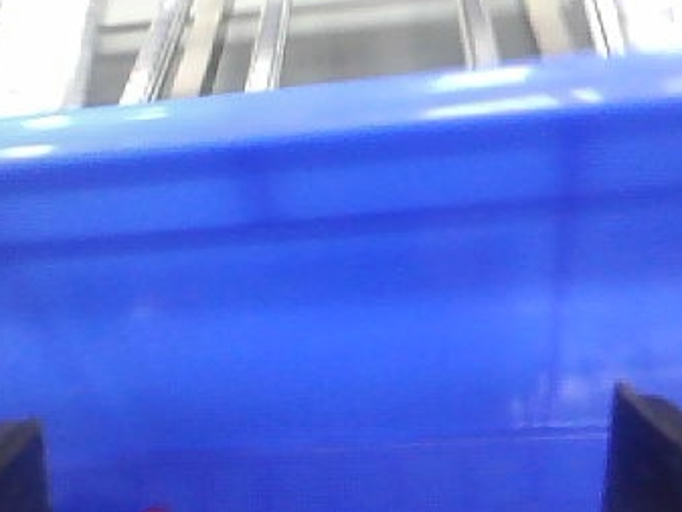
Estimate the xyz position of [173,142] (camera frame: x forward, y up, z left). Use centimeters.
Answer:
(21.2, 2.4, 3.6)

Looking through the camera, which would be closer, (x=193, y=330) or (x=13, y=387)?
(x=193, y=330)

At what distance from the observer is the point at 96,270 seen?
0.811ft

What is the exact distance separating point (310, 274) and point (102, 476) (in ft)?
0.435

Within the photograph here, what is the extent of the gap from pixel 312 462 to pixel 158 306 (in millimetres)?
101

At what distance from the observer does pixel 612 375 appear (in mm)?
301

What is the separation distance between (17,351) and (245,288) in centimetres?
7.2

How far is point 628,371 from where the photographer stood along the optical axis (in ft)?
0.981

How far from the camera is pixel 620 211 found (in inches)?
9.28

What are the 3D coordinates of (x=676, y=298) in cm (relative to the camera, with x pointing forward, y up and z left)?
(26.8, -1.1, -8.8)

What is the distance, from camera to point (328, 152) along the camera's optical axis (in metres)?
0.214

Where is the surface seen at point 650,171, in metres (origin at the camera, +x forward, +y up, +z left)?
(0.224, 0.019, -0.069)

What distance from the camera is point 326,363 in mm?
290

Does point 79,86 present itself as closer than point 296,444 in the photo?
No

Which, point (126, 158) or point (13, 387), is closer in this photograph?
point (126, 158)

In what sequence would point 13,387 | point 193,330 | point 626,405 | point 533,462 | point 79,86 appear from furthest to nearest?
point 79,86 → point 533,462 → point 13,387 → point 193,330 → point 626,405

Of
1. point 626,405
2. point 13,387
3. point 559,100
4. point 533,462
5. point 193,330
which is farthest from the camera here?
point 533,462

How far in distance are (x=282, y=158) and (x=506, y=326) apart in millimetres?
93

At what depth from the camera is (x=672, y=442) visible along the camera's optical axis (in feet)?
0.333

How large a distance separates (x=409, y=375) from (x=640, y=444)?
0.193m

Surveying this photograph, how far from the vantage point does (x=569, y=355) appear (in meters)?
0.290

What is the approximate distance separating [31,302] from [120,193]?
5.4 cm

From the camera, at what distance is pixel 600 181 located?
0.226 meters
